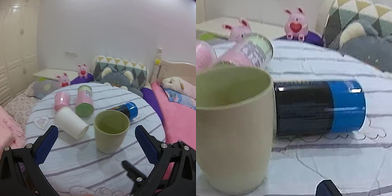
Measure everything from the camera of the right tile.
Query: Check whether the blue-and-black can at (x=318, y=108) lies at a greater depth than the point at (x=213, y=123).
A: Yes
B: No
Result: A: Yes
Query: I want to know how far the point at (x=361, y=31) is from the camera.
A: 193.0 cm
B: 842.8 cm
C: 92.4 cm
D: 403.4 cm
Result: C: 92.4 cm
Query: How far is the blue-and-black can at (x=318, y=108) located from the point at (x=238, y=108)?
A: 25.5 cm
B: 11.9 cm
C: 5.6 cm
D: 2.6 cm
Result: B: 11.9 cm
